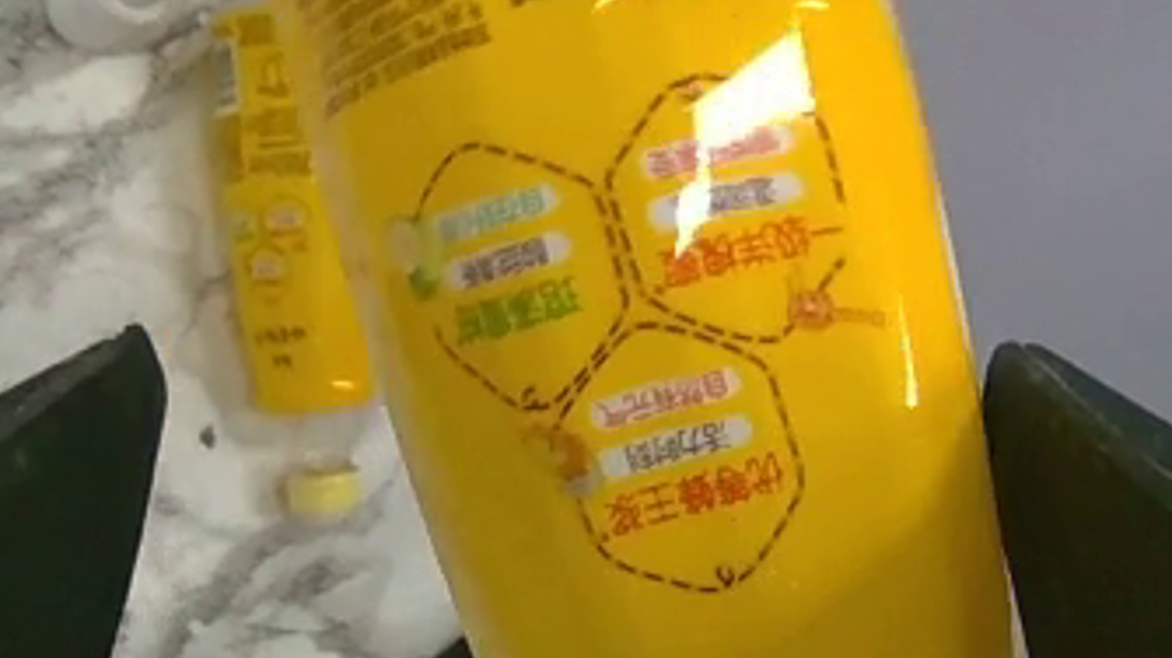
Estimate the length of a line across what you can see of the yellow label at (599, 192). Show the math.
True span ≈ 5.5 cm
Edges: (343, 257), (920, 111)
Span in the image = √((920 − 343)² + (257 − 111)²) = 595 px
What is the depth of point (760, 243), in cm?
11.7
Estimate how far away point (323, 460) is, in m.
0.614
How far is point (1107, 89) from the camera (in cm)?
82.4
